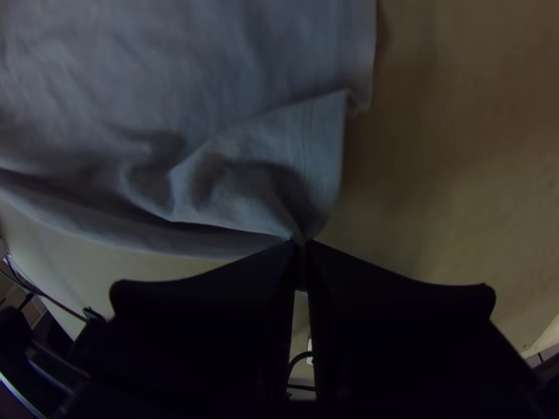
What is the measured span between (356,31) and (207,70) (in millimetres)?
74

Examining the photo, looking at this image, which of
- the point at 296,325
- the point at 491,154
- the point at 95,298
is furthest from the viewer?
the point at 95,298

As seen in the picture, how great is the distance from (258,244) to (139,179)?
7.9 cm

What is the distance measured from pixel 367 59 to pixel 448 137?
0.191 feet

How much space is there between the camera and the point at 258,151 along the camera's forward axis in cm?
11.1

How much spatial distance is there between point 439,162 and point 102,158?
0.664ft

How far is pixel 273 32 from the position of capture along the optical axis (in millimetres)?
103

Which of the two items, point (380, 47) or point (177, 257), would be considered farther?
point (177, 257)

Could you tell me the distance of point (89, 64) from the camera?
0.394ft

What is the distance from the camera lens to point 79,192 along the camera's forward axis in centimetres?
15.4

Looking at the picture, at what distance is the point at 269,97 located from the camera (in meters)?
0.12

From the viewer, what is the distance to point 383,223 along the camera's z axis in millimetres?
143

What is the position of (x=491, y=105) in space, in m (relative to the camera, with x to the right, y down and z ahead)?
(0.111, -0.052, 0.099)

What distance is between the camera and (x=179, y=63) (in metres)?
0.12

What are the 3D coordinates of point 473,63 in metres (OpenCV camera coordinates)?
(0.096, -0.070, 0.091)

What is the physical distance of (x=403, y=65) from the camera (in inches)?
3.97

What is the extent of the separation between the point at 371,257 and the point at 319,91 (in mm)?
103

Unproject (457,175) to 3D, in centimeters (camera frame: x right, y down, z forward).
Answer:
(9.7, -1.6, 12.2)

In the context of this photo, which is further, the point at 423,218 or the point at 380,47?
the point at 423,218

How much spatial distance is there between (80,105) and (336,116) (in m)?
0.17

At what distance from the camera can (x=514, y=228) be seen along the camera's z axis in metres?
0.13

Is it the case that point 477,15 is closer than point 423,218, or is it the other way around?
point 477,15

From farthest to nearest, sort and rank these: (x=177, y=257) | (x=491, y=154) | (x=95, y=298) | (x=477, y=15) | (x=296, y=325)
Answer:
1. (x=95, y=298)
2. (x=296, y=325)
3. (x=177, y=257)
4. (x=491, y=154)
5. (x=477, y=15)
